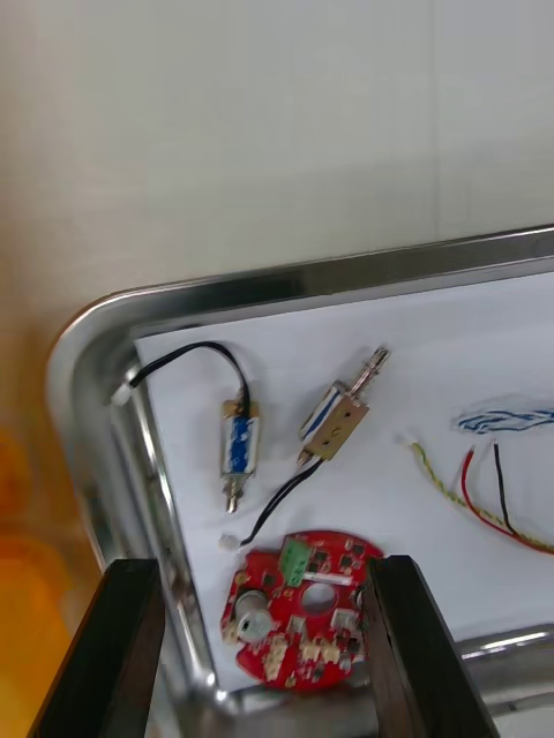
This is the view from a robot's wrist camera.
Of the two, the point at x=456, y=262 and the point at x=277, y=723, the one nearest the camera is the point at x=456, y=262.
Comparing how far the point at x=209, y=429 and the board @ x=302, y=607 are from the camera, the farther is the board @ x=302, y=607.
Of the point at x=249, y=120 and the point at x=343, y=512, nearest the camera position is the point at x=249, y=120.
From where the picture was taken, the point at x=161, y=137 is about 16.3 cm away.
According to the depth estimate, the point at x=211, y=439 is 20.2 cm from the camera.
